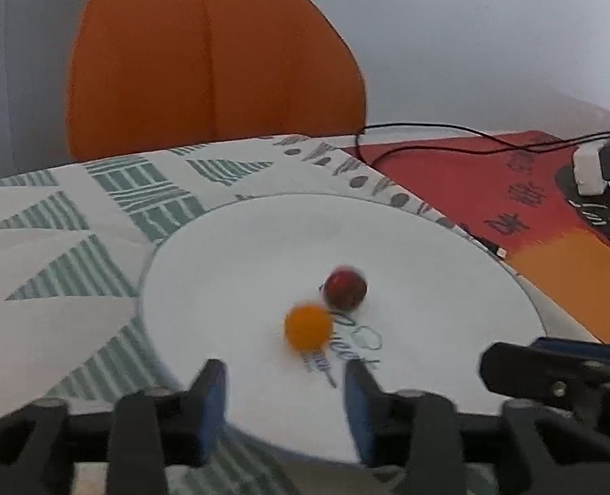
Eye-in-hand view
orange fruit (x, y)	(308, 326)
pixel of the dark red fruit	(346, 287)
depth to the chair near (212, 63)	71.4 centimeters
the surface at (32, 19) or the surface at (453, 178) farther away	The surface at (32, 19)
